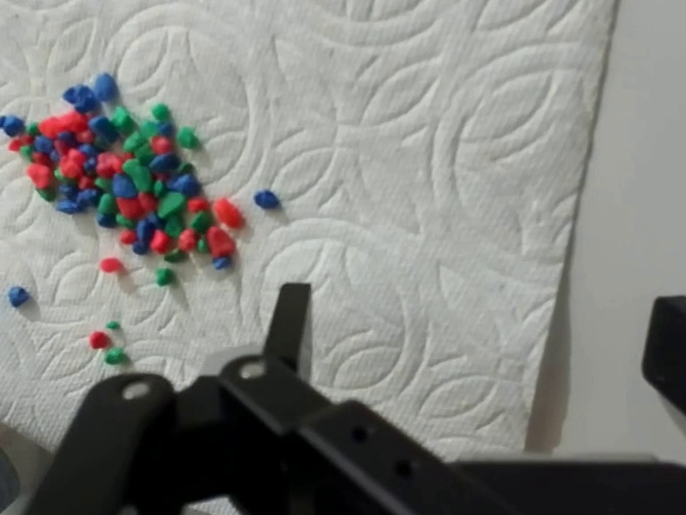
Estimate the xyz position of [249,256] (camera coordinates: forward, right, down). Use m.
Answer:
(0.194, -0.027, 0.000)

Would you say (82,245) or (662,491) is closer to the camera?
(662,491)

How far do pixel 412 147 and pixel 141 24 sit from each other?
87 millimetres

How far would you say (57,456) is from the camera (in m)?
0.10

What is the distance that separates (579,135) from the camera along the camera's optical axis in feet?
0.49

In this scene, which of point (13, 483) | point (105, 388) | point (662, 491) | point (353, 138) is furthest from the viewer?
point (13, 483)

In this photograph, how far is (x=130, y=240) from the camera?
0.677 feet

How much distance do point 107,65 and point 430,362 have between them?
0.422 feet

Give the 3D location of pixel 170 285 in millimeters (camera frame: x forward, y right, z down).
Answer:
(209, -55, 9)

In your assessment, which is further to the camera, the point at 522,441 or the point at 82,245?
the point at 82,245

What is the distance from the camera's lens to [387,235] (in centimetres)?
17.4

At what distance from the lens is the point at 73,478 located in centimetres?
9.0

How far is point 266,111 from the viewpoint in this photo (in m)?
0.18

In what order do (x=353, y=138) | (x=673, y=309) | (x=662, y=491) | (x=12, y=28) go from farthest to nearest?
(x=12, y=28) → (x=353, y=138) → (x=673, y=309) → (x=662, y=491)

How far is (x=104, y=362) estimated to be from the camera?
0.747 feet

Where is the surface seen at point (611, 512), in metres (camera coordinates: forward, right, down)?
(0.086, 0.035, 0.033)

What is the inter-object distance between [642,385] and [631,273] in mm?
29

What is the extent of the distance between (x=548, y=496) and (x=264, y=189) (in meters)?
0.12

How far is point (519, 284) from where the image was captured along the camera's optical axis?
16.3 centimetres

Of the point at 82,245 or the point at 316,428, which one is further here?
the point at 82,245

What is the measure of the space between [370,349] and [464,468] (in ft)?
0.30

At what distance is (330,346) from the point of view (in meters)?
0.19
